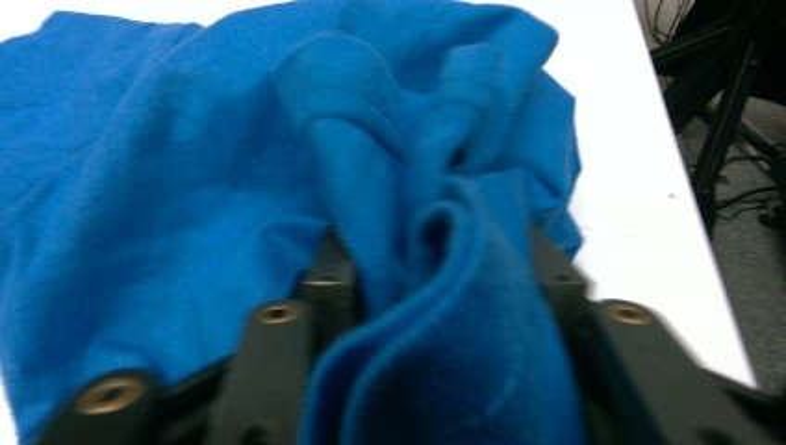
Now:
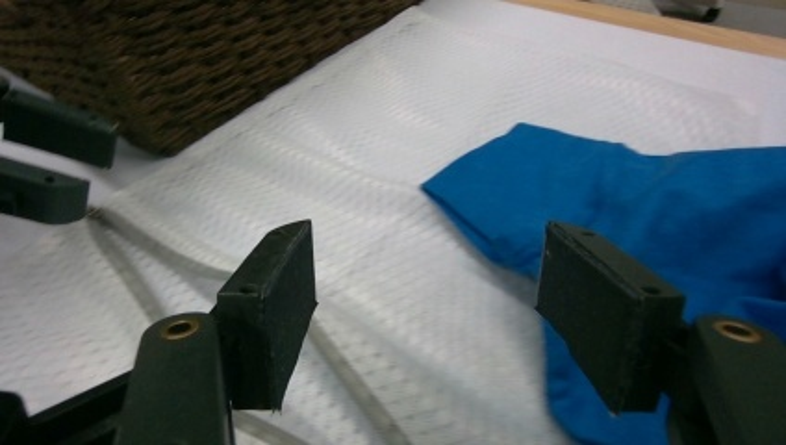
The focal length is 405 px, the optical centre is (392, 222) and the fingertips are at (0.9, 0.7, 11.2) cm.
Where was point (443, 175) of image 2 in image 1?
out of view
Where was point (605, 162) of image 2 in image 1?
[154, 49]
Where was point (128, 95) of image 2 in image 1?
out of view
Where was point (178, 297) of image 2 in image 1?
out of view
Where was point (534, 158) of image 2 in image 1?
[65, 61]
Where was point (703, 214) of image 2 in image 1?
[226, 103]
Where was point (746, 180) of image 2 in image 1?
[272, 47]
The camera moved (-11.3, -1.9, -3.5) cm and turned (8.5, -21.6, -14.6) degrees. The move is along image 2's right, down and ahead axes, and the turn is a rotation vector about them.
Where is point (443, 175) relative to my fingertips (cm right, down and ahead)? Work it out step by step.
In image 1: out of view, so can't triangulate
Depth by eye ~ 21.5 cm
Right of the camera = (x - centre x) * depth / focal length = (443 - 392) * 21.5 / 405 = 2.7 cm
Down from the camera = (y - centre y) * depth / focal length = (175 - 222) * 21.5 / 405 = -2.5 cm
Offset = (right, down, depth) - fingertips = (2.7, -2.5, 21.5) - (0.9, 0.7, 11.2) = (1.8, -3.2, 10.3) cm
Is that point where the fingertips would close? no
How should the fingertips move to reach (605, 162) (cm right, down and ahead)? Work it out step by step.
In image 1: (154, 49)
Lens distortion: small
Corrected for the turn = (154, 49) rotated by (-8.5, 21.6, 14.6) degrees = (369, 103)
Disparity in x = 369 - 605 = -236 px
Pixels from centre = 369 - 392 = -23 px
Depth = (focal length * move right - pixels from centre * move ahead) / disparity = (405 * (-11.3) - (-23) * (-3.5)) / (-236) = (-4576.5 - 80.5) / (-236) = -4657 / (-236) = 19.7 cm
Right of the camera = (x - centre x) * depth / focal length = (605 - 392) * 19.7 / 405 = 10.4 cm
Down from the camera = (y - centre y) * depth / focal length = (162 - 222) * 19.7 / 405 = -2.9 cm
Offset = (right, down, depth) - fingertips = (10.4, -2.9, 19.7) - (0.9, 0.7, 11.2) = (9.5, -3.6, 8.5) cm
Is that point where the fingertips would close? no
